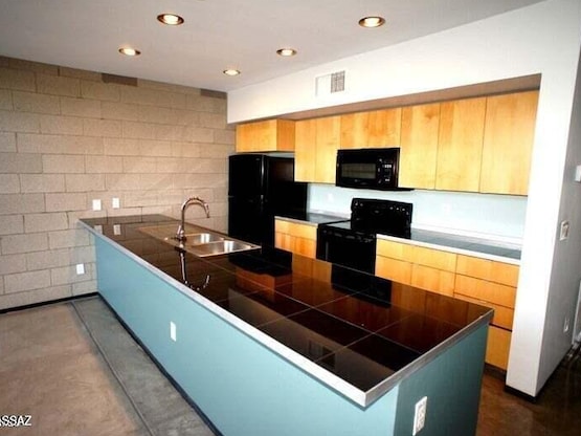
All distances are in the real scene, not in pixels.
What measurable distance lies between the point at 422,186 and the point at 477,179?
0.47 m

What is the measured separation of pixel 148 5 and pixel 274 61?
4.40ft

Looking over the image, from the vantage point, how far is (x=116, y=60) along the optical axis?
324 cm

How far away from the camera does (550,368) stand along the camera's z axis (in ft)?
8.51

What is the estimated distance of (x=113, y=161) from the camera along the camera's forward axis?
3855 millimetres

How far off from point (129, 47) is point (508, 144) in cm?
312

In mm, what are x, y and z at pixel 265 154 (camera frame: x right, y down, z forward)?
(-343, -850, 4655)

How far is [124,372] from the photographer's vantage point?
2.51 m

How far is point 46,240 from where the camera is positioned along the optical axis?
3.53 m

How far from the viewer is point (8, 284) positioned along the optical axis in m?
3.37

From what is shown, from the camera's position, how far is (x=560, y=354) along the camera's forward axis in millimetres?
2783

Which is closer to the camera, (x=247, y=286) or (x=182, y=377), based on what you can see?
(x=247, y=286)

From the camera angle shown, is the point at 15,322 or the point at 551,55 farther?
the point at 15,322

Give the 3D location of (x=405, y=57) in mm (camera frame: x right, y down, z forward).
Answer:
(882, -1238, 2717)

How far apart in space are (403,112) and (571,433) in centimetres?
257

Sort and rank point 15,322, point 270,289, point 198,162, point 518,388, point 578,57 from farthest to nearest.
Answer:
point 198,162
point 15,322
point 518,388
point 578,57
point 270,289

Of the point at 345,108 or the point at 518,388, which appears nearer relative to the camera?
the point at 518,388

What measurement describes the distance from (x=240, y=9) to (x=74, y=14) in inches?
44.4

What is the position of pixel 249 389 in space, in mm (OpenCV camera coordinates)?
(-193, 799, 1622)

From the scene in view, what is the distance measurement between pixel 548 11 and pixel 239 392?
8.93ft

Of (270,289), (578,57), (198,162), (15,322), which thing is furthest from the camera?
(198,162)

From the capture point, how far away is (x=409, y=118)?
321 centimetres

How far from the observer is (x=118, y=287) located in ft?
10.5
